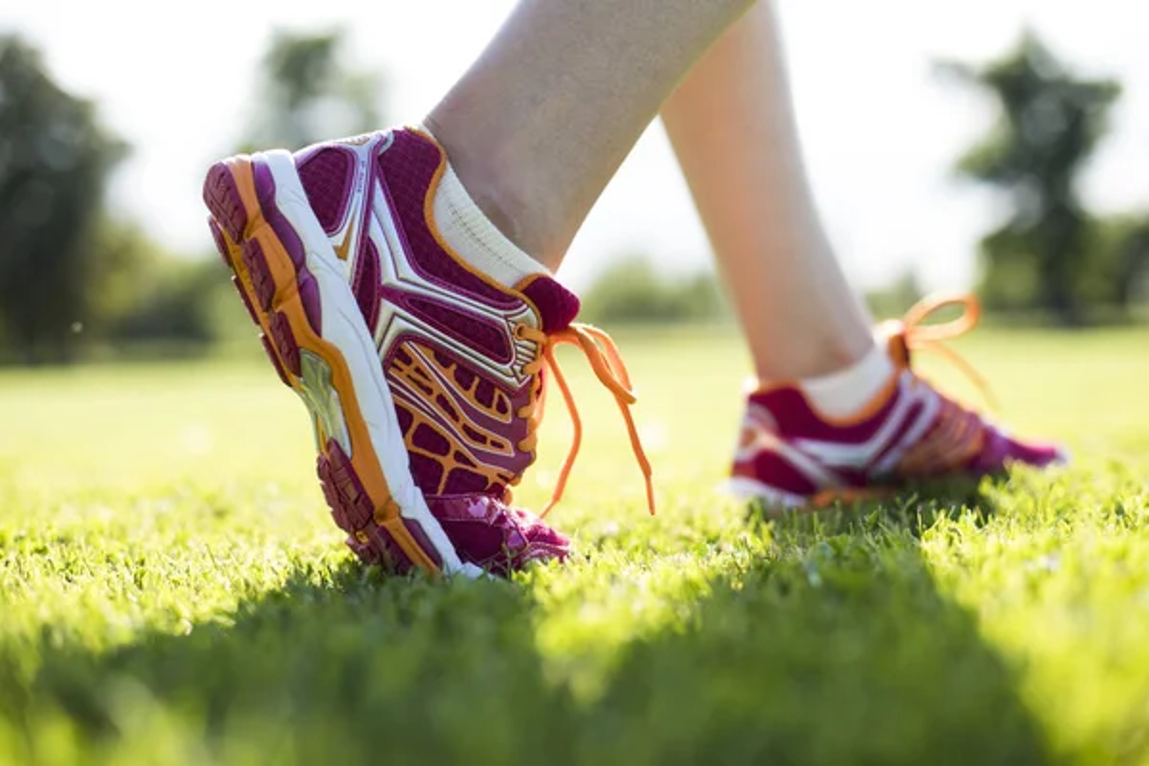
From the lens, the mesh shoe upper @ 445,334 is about 0.740 m away.
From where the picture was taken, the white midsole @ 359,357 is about 0.721 m away.
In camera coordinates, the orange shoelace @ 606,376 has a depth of 0.797 m.
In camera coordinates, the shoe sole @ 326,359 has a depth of 0.717 m.
